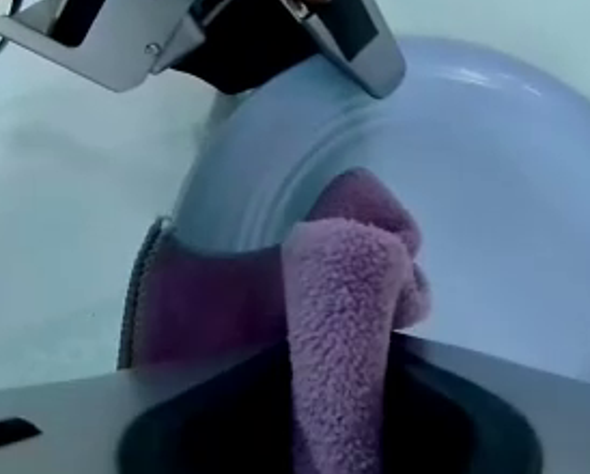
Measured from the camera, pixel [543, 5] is 0.213 m away.
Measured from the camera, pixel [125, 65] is 0.102 m away.
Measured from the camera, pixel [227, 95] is 0.179 m away.
